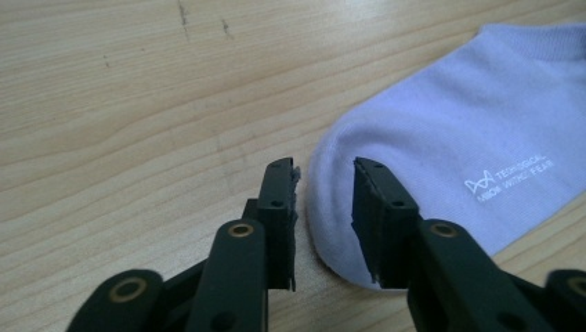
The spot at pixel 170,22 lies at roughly 164 mm from the camera.
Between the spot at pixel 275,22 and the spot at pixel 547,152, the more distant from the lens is the spot at pixel 275,22.
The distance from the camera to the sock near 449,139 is 119 mm.
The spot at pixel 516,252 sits 116 mm from the camera.
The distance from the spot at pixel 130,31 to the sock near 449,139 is 168 mm.
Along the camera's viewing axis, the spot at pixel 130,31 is 161 mm out.
